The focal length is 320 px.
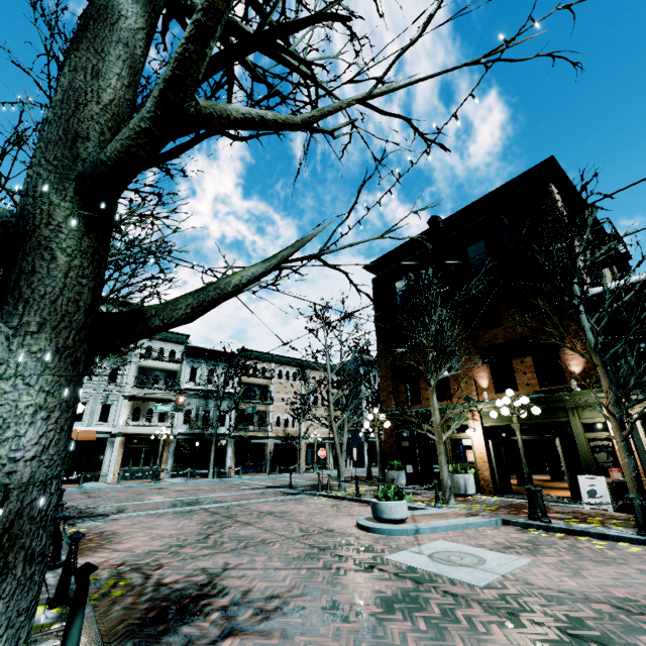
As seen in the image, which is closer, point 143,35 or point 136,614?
point 143,35

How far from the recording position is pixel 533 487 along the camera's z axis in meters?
9.36

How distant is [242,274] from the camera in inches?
65.2

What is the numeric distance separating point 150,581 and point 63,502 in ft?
12.2

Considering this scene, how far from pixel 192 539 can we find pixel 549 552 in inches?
322

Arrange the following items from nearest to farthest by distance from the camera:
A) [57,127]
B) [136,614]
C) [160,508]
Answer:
[57,127]
[136,614]
[160,508]

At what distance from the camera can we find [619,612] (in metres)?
4.29

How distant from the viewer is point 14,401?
95cm

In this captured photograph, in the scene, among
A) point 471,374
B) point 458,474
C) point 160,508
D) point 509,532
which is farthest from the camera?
point 471,374

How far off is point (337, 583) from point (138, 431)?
25884 mm

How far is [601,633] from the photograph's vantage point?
3.81 meters

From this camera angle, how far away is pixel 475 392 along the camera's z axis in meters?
15.1

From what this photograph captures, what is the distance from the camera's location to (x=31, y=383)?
985 millimetres

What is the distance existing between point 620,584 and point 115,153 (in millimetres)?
8284

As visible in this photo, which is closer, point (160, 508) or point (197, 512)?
point (197, 512)

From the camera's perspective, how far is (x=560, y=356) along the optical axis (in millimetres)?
12984

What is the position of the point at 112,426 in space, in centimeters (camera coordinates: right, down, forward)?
(-1613, 793, 2475)

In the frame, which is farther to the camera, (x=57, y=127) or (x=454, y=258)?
(x=454, y=258)

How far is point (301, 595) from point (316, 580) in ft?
2.02

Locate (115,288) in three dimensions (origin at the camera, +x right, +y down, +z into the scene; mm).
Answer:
(-7029, -1180, 10945)

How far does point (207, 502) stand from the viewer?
14.2 meters

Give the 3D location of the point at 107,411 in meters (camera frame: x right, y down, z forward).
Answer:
(-16.67, 6.83, 24.98)

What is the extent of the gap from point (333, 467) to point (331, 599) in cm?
3421
